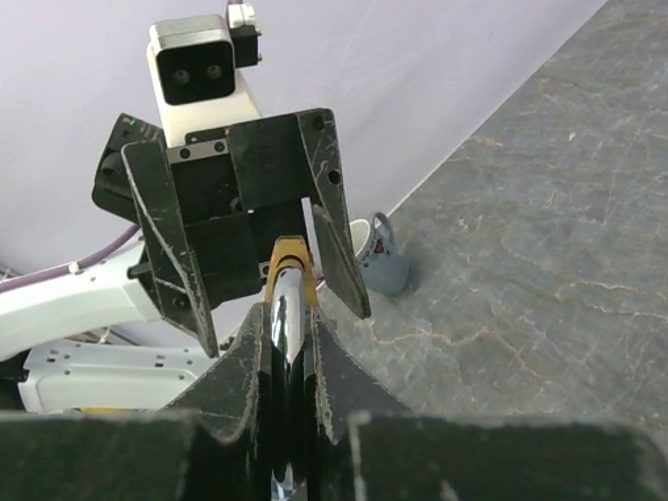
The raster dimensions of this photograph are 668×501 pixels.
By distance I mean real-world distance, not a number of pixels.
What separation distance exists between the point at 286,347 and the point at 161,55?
8.20 inches

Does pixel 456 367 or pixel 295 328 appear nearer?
pixel 295 328

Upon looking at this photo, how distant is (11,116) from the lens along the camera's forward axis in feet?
2.084

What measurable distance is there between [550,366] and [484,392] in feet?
0.207

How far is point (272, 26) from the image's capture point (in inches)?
25.96

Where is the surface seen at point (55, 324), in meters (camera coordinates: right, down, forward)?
(-0.237, 0.063, 0.420)

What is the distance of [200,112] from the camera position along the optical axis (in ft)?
0.962

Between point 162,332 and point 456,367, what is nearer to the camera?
point 456,367

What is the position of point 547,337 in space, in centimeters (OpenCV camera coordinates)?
(18.6, 7.6, 46.1)

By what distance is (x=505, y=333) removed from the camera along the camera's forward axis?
495 mm

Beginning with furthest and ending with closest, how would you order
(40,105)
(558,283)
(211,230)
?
(40,105) → (558,283) → (211,230)

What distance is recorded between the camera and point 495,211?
1.964 feet

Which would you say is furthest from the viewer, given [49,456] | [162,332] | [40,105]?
[162,332]

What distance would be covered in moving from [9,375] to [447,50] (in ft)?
2.186

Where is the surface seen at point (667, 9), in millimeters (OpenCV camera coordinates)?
(364, -263, 581)

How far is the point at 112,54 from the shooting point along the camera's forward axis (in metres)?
0.628

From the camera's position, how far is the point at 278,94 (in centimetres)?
70.4

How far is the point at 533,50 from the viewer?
75.8cm

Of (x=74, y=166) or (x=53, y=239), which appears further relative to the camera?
(x=53, y=239)

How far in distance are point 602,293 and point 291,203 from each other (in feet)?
0.975

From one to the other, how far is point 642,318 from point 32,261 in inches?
30.28

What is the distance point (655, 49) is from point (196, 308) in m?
0.572

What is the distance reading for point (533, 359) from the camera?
45.9cm
